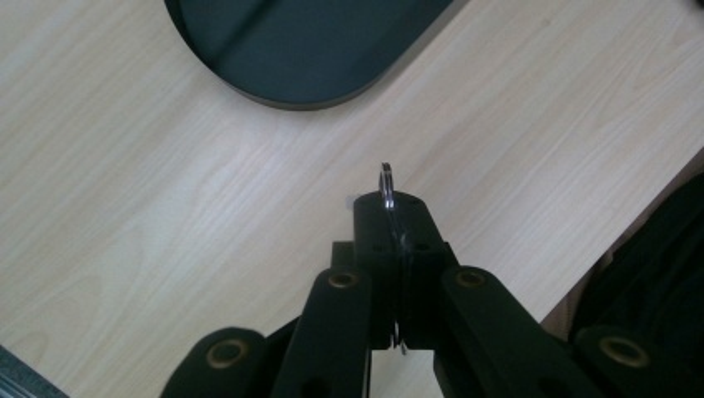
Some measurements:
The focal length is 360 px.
how far away is the spot at pixel (239, 231) from the camera in this shot
Give it in metres. Roughly is fine. Leave out the unit. Answer: 0.24
The spot at pixel (286, 181) — depth? Give it in metres. Roughly is fine. Leave out the unit. Answer: 0.24
The spot at pixel (299, 228) — depth? Give it in metres. Roughly is fine. Leave out the unit. Answer: 0.24
How far are the spot at pixel (299, 228) and the spot at pixel (161, 63) from each other? Give it in metres. Roughly is fine. Leave out the unit. Answer: 0.14
